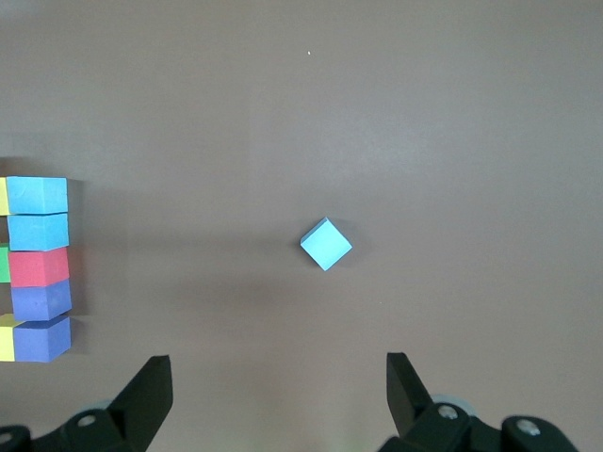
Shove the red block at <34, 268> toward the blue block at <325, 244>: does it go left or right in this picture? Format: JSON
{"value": "right"}
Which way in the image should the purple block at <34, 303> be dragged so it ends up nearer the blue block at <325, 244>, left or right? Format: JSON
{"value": "right"}
